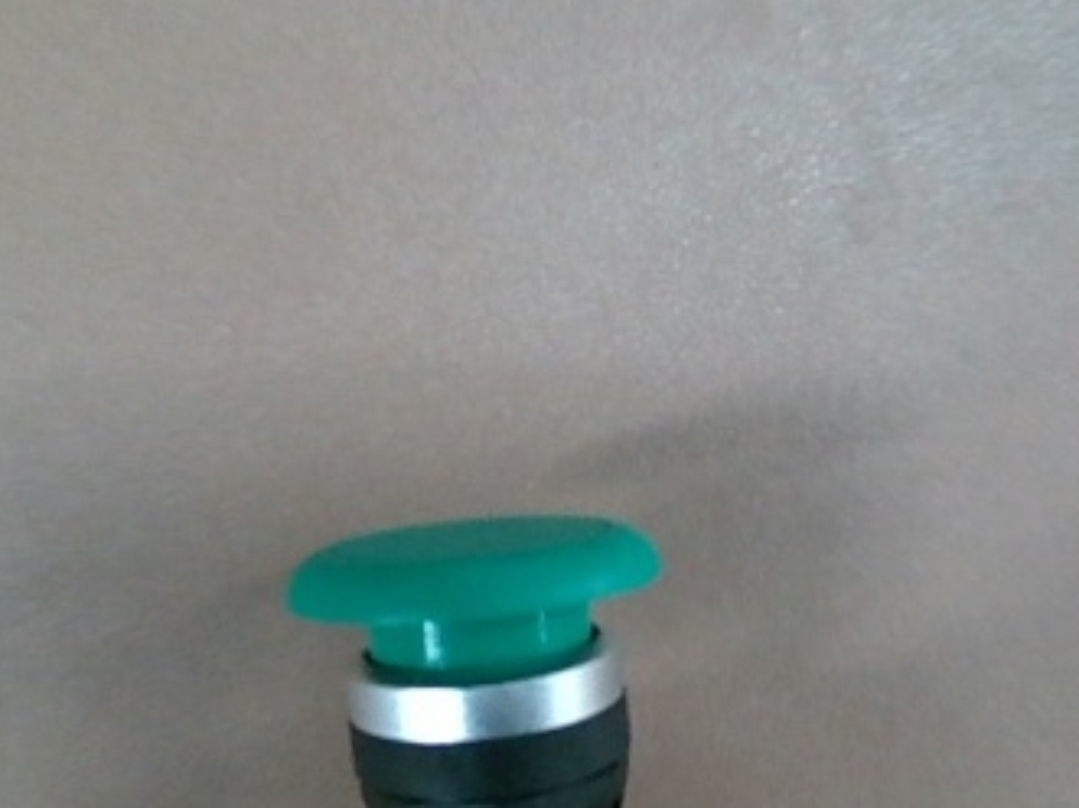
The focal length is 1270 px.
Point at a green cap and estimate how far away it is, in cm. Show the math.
Location: (487, 601)
Edges: (306, 618), (643, 584)
Apparent span = sqrt((643 - 306)^2 + (618 - 584)^2) = 339 px
True span ≈ 3.4 cm
Depth = focal length * true span / apparent span = 1270 * 3.4 / 339 = 12.7 cm
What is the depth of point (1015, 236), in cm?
17.5
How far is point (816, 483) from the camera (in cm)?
18.1
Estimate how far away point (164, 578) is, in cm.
18.0
